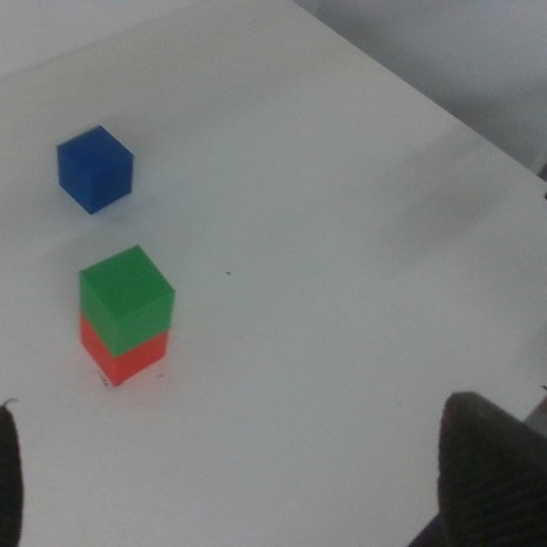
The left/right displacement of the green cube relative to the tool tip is 6.0 centimetres to the left.
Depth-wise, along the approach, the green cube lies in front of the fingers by 34.5 centimetres.
